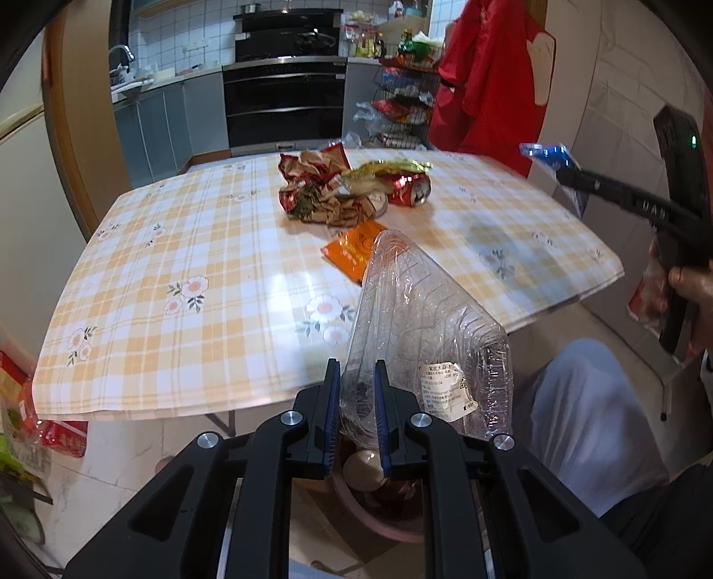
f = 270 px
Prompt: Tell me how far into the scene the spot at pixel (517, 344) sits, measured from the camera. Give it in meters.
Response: Maybe 0.875 m.

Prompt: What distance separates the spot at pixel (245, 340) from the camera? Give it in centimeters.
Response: About 26.5 cm from the camera.

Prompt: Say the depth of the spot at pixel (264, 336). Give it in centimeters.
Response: Maybe 27.0 cm.

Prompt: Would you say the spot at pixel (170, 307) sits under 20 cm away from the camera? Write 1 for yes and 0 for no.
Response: 0

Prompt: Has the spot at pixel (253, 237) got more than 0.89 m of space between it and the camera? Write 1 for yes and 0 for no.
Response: 0

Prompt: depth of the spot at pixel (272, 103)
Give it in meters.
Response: The spot at pixel (272, 103) sits about 1.598 m away.

